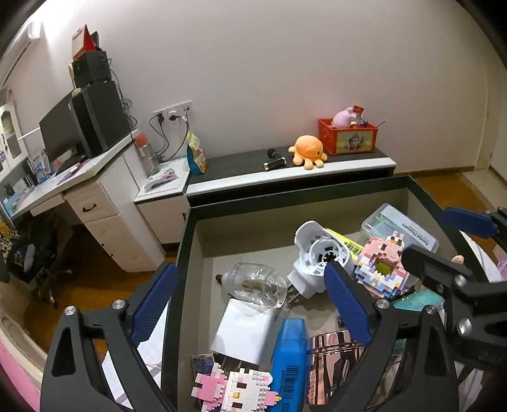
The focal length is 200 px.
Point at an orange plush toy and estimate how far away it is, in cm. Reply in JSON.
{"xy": [307, 149], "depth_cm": 89.4}
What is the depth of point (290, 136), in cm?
114.3
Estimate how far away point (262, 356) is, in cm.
11.3
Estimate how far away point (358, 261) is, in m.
0.143
